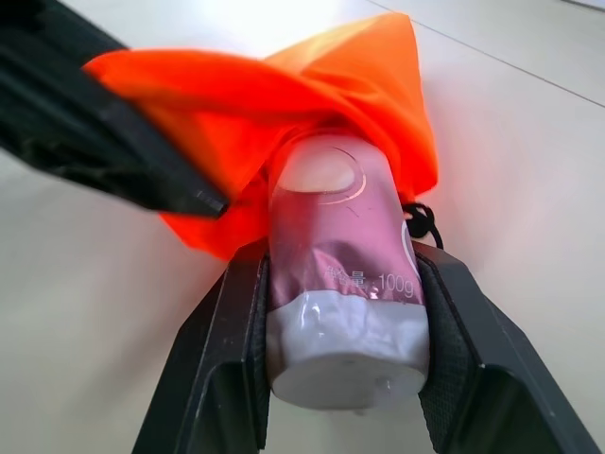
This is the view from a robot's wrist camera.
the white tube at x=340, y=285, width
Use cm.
2.8
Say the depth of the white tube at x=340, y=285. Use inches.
2.6
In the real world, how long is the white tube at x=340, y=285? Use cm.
6.1
